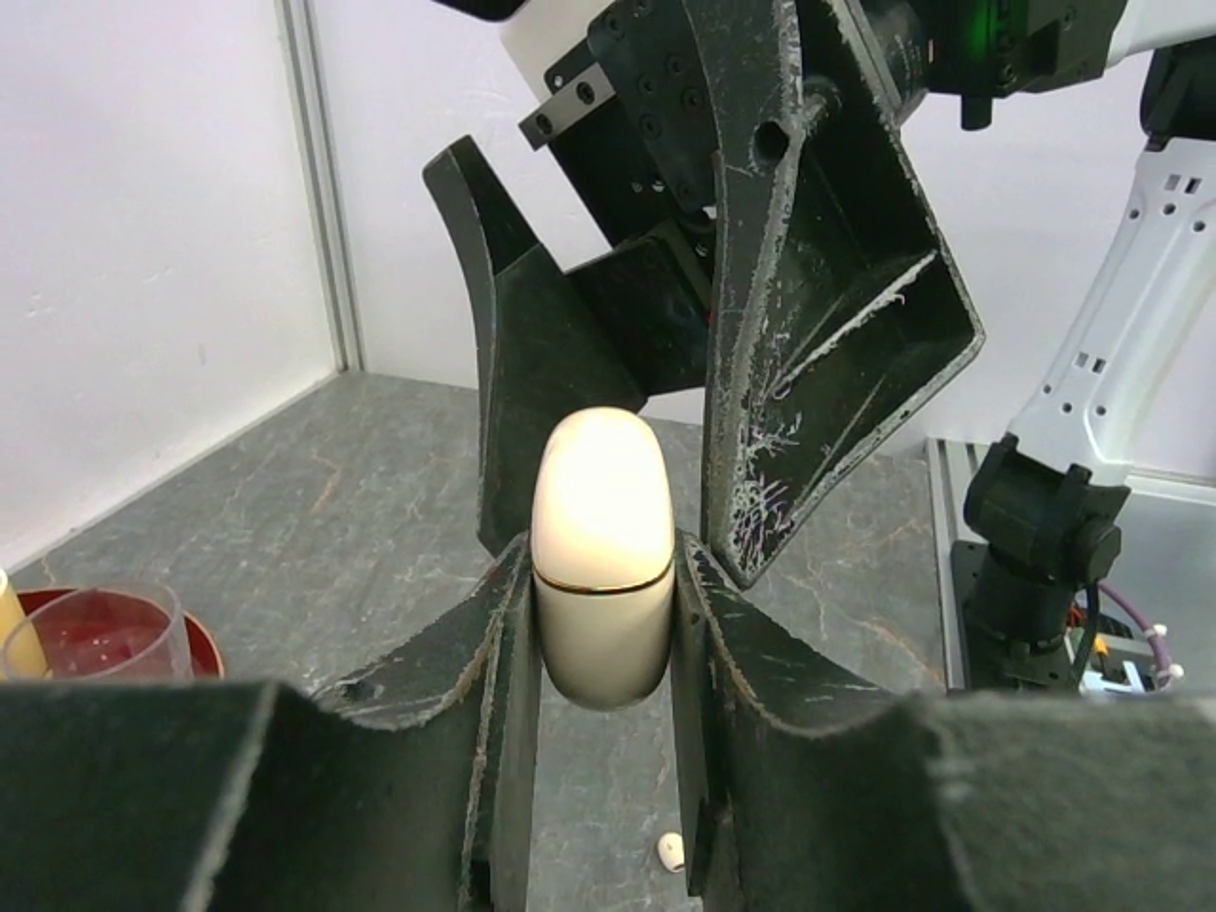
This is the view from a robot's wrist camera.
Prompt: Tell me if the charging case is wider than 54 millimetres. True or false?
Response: false

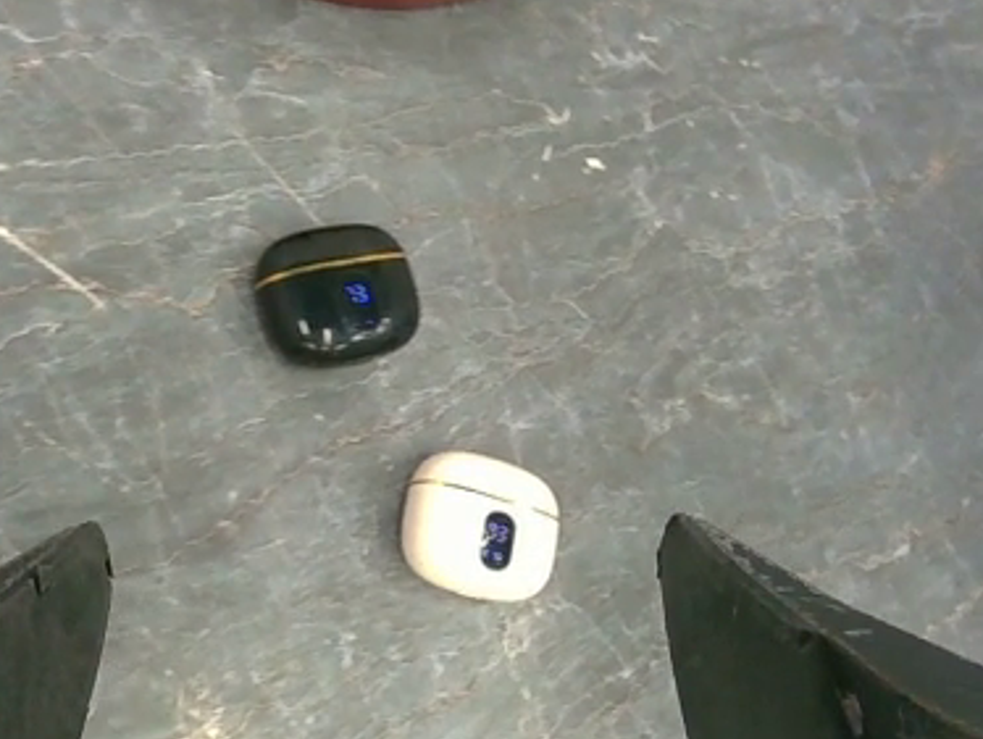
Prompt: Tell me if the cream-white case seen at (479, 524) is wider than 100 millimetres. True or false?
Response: false

